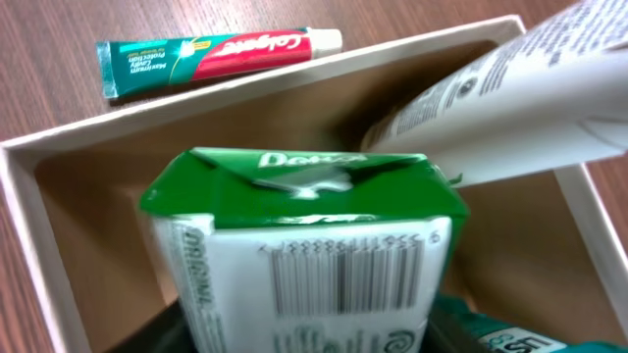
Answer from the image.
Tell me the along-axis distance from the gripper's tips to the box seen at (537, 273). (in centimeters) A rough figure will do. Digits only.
6
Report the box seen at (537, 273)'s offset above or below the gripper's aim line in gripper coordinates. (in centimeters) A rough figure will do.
down by 4
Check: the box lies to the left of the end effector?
No.
